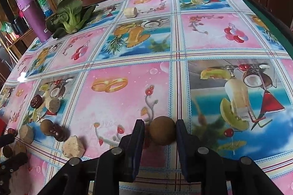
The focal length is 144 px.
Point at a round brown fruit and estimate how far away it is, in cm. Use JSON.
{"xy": [162, 130], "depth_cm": 11.6}
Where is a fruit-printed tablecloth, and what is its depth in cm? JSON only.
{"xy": [208, 36], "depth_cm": 20.9}
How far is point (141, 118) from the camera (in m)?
0.14
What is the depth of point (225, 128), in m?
0.12
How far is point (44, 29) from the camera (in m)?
0.38
